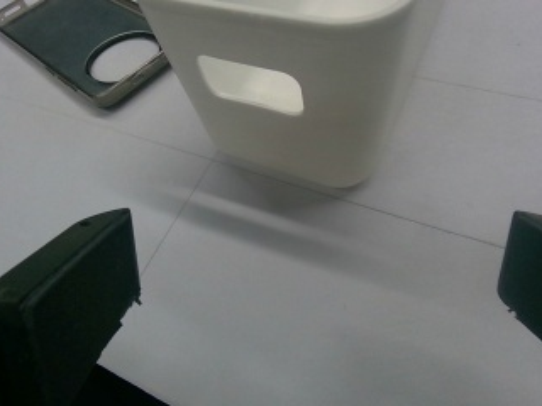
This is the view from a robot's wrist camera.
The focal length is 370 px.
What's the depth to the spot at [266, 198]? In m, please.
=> 0.183 m.
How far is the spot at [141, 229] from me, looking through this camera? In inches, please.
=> 7.3 in.
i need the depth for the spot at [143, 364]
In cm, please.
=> 15.2 cm.
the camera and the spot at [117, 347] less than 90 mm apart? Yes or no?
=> No.
